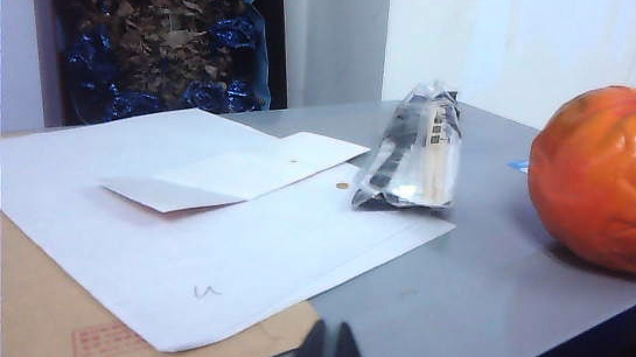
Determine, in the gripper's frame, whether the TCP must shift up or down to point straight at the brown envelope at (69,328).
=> For pointing at the brown envelope at (69,328), the required vertical shift in gripper coordinates is down.
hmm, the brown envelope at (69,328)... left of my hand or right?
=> Looks like left.
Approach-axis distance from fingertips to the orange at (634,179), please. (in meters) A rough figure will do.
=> 0.09 meters from the fingertips.
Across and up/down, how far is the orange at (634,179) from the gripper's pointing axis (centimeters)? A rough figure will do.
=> In the gripper's frame, pointing the fingers straight at the orange at (634,179) calls for a shift of 10 centimeters to the right and 3 centimeters down.
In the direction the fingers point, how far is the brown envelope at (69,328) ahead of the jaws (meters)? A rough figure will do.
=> About 0.04 meters.
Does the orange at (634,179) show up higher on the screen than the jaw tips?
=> Yes.
